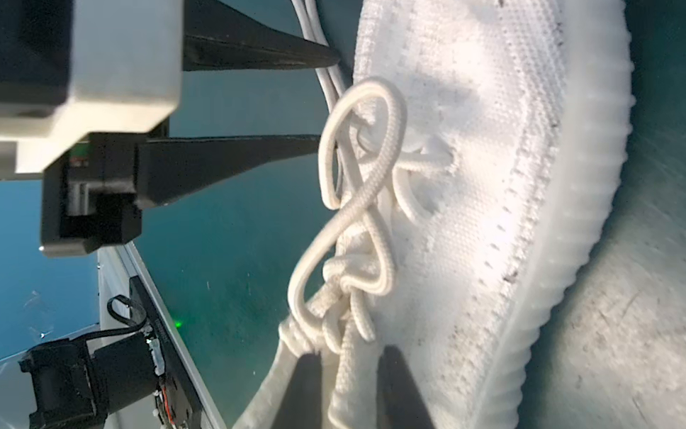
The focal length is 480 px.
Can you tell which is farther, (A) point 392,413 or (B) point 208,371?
(B) point 208,371

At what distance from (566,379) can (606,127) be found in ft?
0.29

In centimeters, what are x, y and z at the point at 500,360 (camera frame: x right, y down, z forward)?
(5.0, 4.0, 16.3)

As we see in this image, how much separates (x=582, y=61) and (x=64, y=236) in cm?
17.2

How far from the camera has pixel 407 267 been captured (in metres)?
0.16

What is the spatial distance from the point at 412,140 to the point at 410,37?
33mm

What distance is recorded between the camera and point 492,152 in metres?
0.14

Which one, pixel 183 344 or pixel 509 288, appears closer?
pixel 509 288

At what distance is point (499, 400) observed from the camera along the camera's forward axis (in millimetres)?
173

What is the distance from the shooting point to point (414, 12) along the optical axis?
0.15 meters

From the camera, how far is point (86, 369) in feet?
1.70

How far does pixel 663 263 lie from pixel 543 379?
6.3 centimetres

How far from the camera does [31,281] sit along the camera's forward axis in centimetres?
76.0

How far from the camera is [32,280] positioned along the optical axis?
75.9cm

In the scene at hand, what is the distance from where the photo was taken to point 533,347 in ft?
0.61

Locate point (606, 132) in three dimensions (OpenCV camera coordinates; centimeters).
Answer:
(7.2, -2.1, 12.8)

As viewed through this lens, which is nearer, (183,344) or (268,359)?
(268,359)

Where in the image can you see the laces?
[360,154]
